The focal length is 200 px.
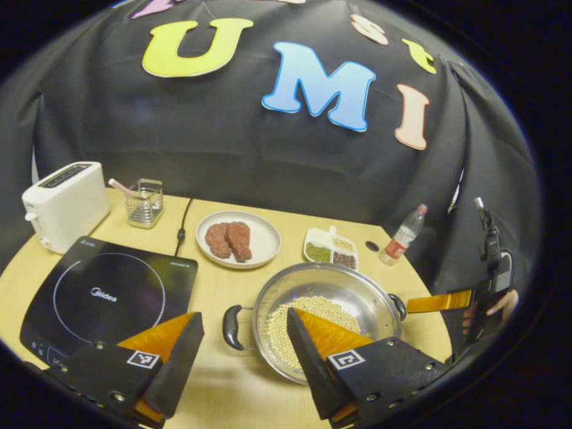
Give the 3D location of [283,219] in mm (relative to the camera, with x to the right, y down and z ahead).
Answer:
(-8, 20, 673)

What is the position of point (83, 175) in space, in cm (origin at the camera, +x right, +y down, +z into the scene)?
(-44.4, -10.8, 25.7)

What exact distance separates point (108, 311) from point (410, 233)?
0.755 meters

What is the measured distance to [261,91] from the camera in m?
0.477

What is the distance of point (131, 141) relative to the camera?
1.507ft

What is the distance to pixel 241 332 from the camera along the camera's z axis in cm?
27.9

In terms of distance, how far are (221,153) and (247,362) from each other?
0.614 metres

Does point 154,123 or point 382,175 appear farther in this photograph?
point 382,175

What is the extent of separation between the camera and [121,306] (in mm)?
188

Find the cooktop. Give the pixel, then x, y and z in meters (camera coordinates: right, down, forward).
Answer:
[110, 293], at (-0.271, 0.147, 0.196)

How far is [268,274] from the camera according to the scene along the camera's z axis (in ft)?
1.411

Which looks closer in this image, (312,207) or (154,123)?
(154,123)

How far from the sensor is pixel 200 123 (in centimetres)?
49.8

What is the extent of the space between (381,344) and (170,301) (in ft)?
0.968

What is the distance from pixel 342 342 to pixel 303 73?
2.256 feet

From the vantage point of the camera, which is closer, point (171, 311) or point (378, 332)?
point (171, 311)

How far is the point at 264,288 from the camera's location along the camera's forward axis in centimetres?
30.6

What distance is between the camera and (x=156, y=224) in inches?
17.86
